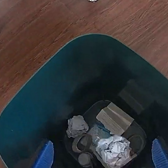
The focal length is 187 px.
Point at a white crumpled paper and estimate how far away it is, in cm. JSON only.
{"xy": [115, 151], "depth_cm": 42.3}
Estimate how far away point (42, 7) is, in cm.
62.5
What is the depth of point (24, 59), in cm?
56.5
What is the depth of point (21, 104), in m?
0.246
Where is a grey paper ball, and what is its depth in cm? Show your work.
Location: (77, 125)
Opposite edges: (66, 130), (85, 122)
Size in pixels = √((85 − 66)² + (130 − 122)²) = 21 px
Real size ≈ 5.1 cm
Distance = focal length × real size / size in pixels = 187 × 5.1 / 21 = 45.4 cm
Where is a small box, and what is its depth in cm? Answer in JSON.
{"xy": [115, 119], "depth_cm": 44.2}
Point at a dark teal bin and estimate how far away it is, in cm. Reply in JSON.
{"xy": [29, 105], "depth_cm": 26.8}
